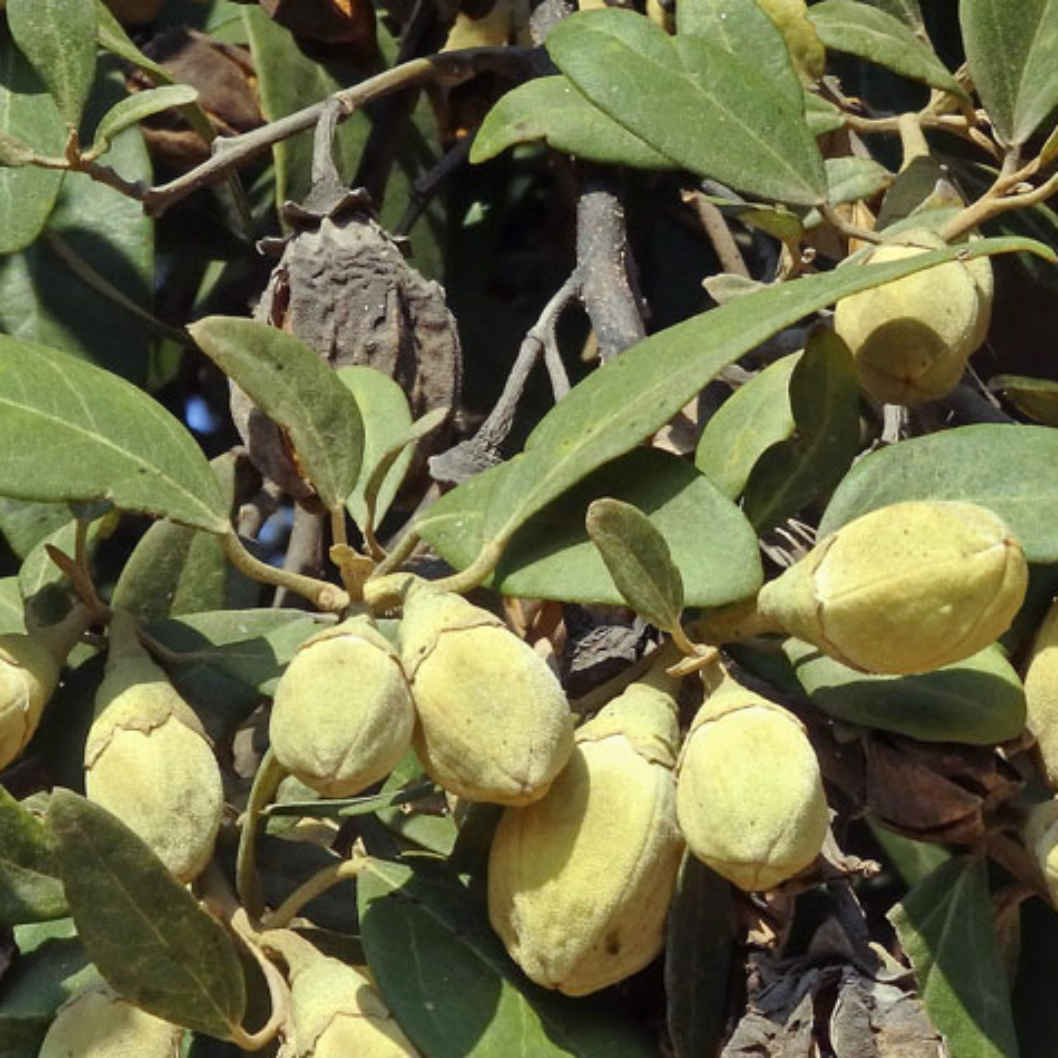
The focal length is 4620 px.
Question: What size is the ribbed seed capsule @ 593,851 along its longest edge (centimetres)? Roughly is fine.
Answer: 4 cm or so.

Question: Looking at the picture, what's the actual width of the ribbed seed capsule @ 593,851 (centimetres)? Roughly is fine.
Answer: The ribbed seed capsule @ 593,851: about 2 cm.

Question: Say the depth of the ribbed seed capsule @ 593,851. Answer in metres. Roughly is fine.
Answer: About 0.50 m.

